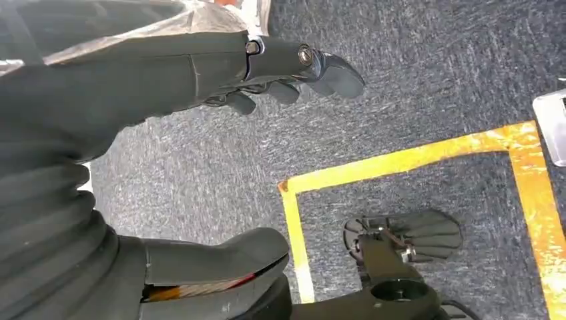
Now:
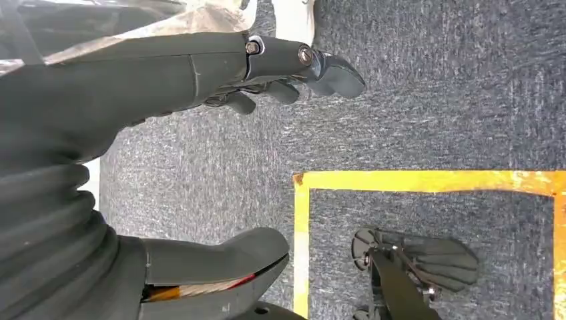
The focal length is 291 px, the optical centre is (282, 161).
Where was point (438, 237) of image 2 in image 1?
[419, 211]
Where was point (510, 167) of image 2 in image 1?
[466, 132]
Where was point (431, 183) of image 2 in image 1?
[402, 163]
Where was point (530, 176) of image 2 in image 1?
[484, 136]
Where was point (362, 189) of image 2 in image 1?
[343, 183]
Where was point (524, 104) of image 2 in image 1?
[464, 74]
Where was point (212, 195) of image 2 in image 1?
[207, 221]
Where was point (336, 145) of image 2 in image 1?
[312, 147]
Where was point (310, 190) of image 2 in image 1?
[296, 194]
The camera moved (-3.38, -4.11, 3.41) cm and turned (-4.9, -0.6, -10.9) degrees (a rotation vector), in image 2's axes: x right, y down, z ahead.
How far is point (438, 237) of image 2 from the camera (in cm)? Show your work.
In image 1: (419, 211)
Lens distortion: small
Without the rotation = (419, 211) rotated by (4.9, 0.6, 10.9) degrees = (411, 211)
Shift in x = 411 - 438 = -27 px
Pixels from centre = 411 - 282 = 129 px
Depth = (focal length × move right - pixels from centre × move ahead) / shift = (291 × (-3.38) - 129 × 3.41) / (-27) = (-983.58 - 439.89) / (-27) = -1423.47 / (-27) = 52.7 cm
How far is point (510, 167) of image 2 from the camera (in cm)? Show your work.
In image 1: (466, 132)
Lens distortion: small
Without the rotation = (466, 132) rotated by (4.9, 0.6, 10.9) degrees = (476, 143)
Shift in x = 476 - 510 = -34 px
Pixels from centre = 476 - 282 = 194 px
Depth = (focal length × move right - pixels from centre × move ahead) / shift = (291 × (-3.38) - 194 × 3.41) / (-34) = (-983.58 - 661.54) / (-34) = -1645.12 / (-34) = 48.4 cm
